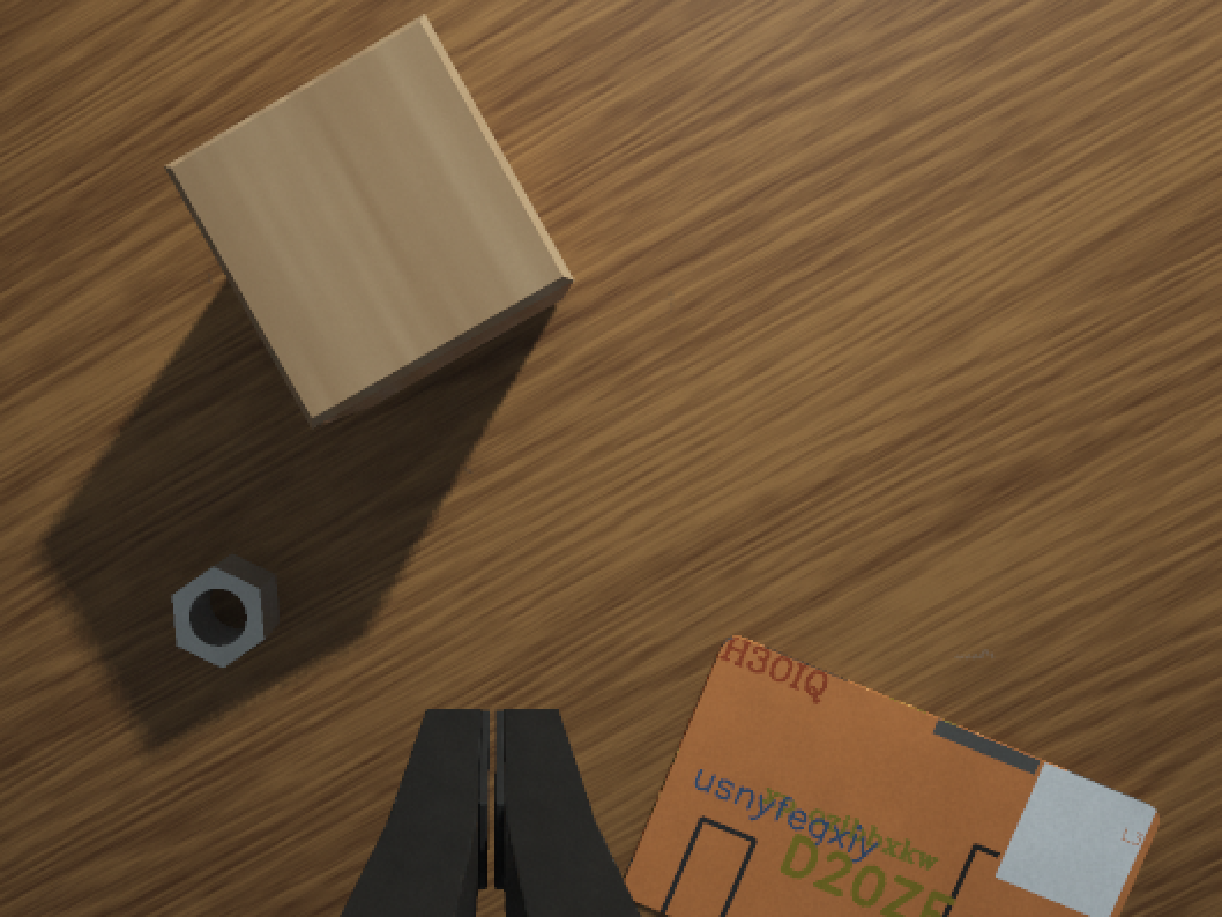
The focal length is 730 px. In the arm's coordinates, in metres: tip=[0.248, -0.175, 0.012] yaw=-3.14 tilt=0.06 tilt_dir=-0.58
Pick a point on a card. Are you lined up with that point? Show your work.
Card: pixel (869, 811)
Where the gripper would land: (503, 636)
Offset right in the picture ≈ 0.069 m
Offset up in the picture ≈ -0.031 m
Picture right, in the arm's axes = (cos(yaw), sin(yaw)) = (cos(-3.14), sin(-3.14)) = (-1.000, -0.002)
Picture up, in the arm's axes = (-sin(yaw), cos(yaw)) = (0.002, -1.000)
Move = offset right × picture right + offset up × picture up = 0.069 × (-1.000, -0.002) + (-0.031) × (0.002, -1.000) = (-0.069, 0.031) m
Goal = tip + move = (0.248, -0.175) + (-0.069, 0.031) = (0.179, -0.144) m
Length of the move = √((-0.069)² + 0.031²) = 0.076 m
Lined up (within 0.02 m)? 0.076 ≥ 0.02, so no
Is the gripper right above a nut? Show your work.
Nut: pixel (202, 617)
Where the gripper would land: (503, 636)
Offset right in the picture ≈ -0.056 m
Offset up in the picture ≈ 0.004 m
Picture right, in the arm's axes = (cos(yaw), sin(yaw)) = (cos(-3.14), sin(-3.14)) = (-1.000, -0.002)
Picture up, in the arm's axes = (-sin(yaw), cos(yaw)) = (0.002, -1.000)
Move = offset right × picture right + offset up × picture up = -0.056 × (-1.000, -0.002) + 0.004 × (0.002, -1.000) = (0.056, -0.004) m
Goal = tip + move = (0.248, -0.175) + (0.056, -0.004) = (0.304, -0.179) m
Length of the move = √(0.056² + (-0.004)²) = 0.056 m
Lined up (within 0.02 m)? 0.056 ≥ 0.02, so no
